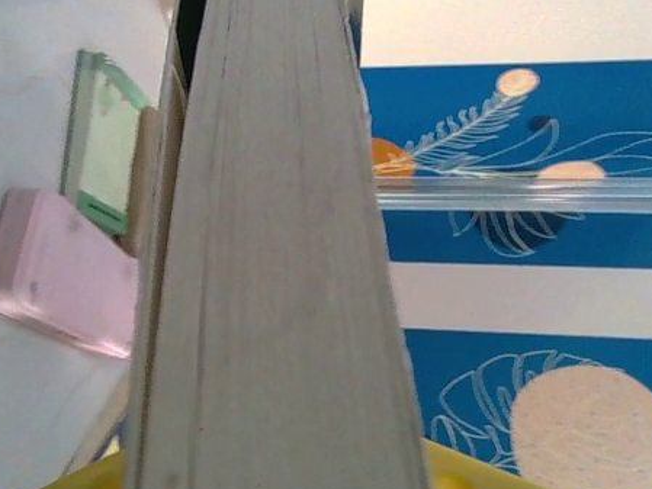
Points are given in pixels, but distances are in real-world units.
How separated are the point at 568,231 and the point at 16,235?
824 millimetres

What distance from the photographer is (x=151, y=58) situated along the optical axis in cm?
62.8

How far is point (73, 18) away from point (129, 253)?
216 mm

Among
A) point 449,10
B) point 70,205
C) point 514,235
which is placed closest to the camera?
point 70,205

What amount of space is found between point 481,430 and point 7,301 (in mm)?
654

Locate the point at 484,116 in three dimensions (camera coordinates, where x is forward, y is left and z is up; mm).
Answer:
(820, -222, 181)

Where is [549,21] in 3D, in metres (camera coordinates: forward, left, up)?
(0.669, -0.256, 0.257)

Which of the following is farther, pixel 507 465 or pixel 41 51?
pixel 507 465

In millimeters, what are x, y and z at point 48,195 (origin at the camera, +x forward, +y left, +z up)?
(381, 193, 34)

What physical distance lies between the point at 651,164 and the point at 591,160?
0.089 m

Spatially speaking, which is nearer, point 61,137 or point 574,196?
point 61,137

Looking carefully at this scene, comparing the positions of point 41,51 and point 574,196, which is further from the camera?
point 574,196

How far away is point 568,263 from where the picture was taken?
0.913m

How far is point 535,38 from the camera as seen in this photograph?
691 millimetres

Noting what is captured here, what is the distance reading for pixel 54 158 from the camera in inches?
17.14

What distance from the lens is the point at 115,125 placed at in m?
0.503

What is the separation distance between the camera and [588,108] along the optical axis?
2.604ft

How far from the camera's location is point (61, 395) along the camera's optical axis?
454 mm

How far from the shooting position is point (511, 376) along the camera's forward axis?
2.754 feet

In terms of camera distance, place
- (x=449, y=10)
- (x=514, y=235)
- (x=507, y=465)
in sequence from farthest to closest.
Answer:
(x=514, y=235) → (x=507, y=465) → (x=449, y=10)

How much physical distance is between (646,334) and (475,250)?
0.263m

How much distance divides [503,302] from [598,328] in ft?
0.443

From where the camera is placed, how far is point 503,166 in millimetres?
920
